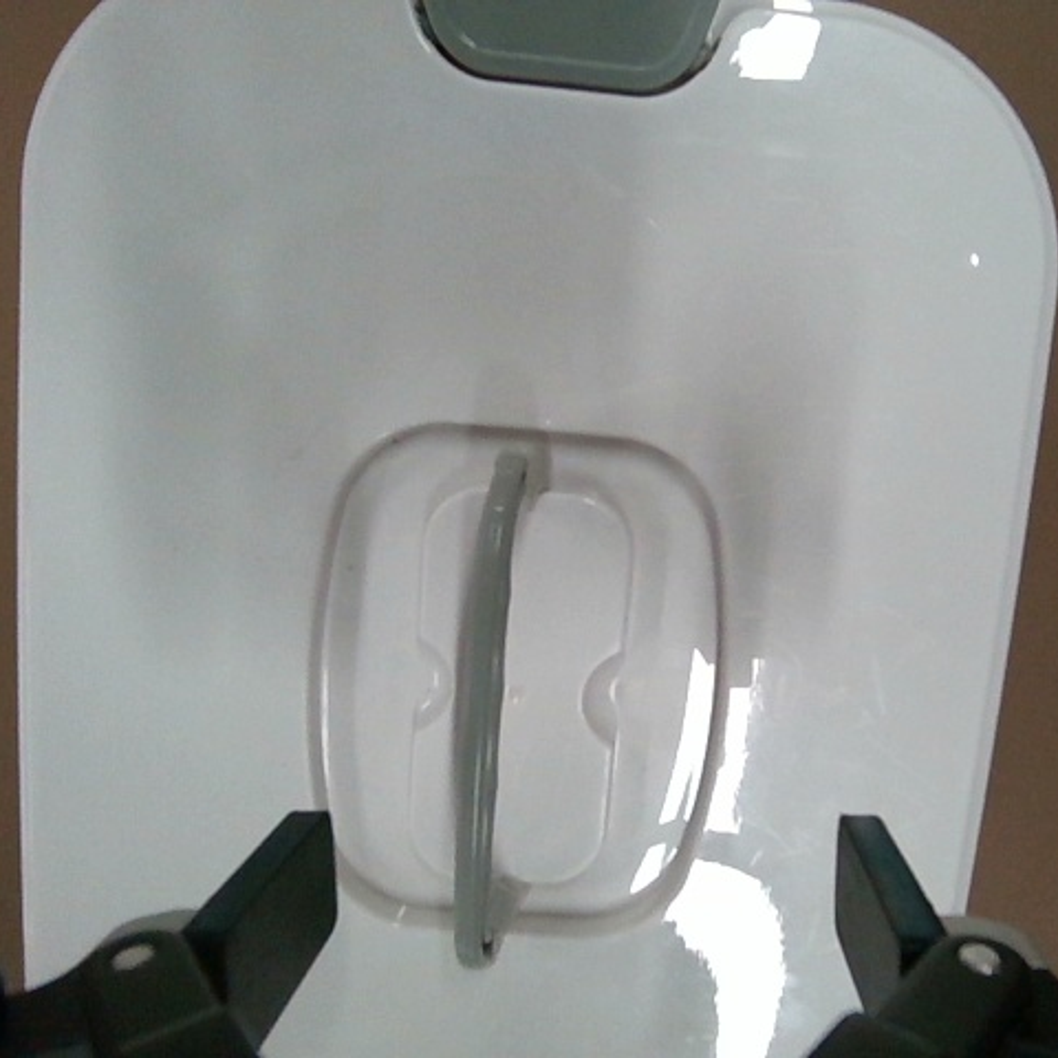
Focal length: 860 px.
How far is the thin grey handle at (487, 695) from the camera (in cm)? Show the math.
Physical span ≈ 12.0 cm
Endpoints: (476, 966), (497, 460)
Span in the image = sqrt((497 - 476)^2 + (966 - 460)^2) = 506 px
Distance = focal length * physical span / span in the image = 860 * 12.0 / 506 = 20.4 cm
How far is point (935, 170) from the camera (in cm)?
18.7
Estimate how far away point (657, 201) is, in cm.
18.6
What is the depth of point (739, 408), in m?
0.194
